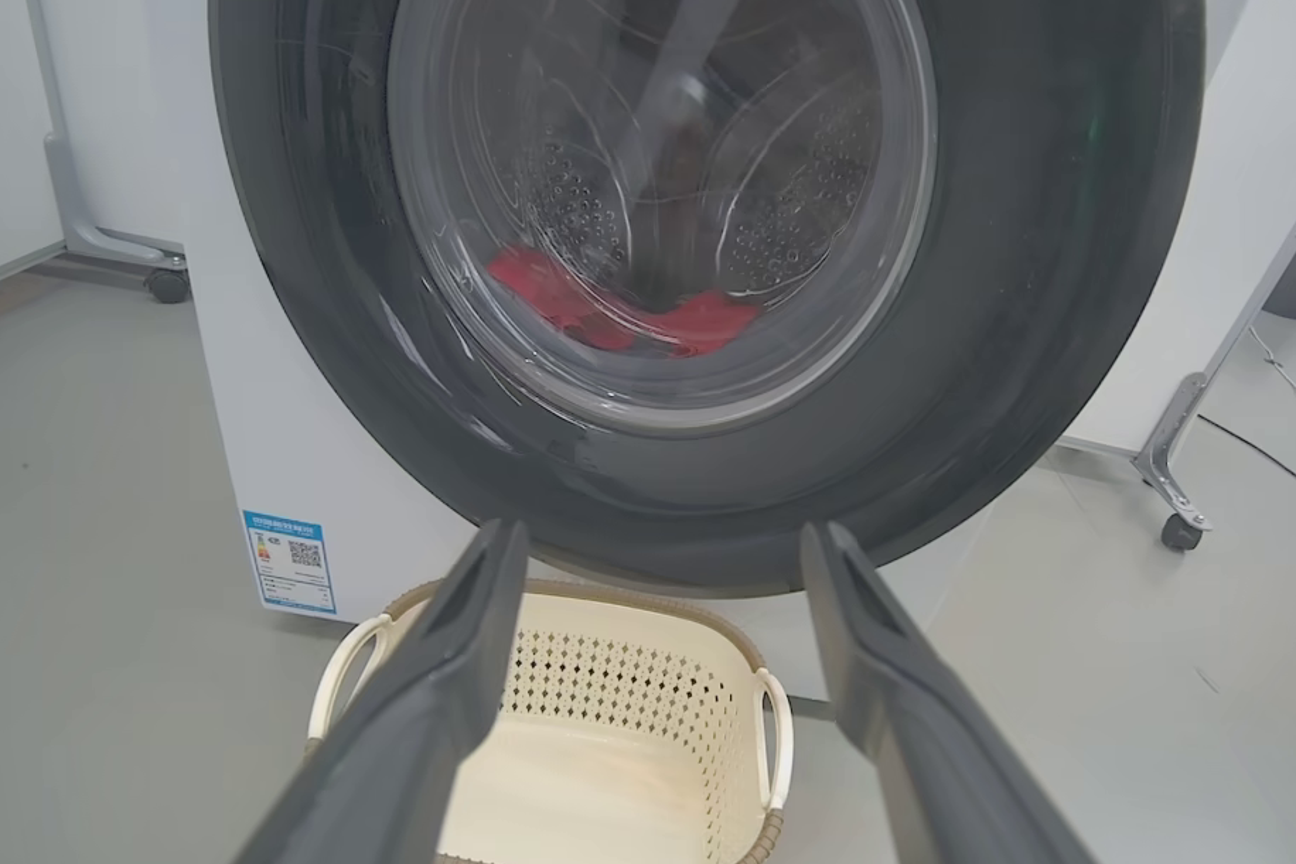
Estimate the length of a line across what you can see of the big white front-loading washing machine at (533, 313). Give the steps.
Physical size ~ 45.7 cm
Opposite edges: (198, 313), (1138, 313)
Size in the image = 1138 - 198 = 940 px
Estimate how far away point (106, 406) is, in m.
0.67
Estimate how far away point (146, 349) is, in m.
0.76
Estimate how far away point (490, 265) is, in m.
0.38
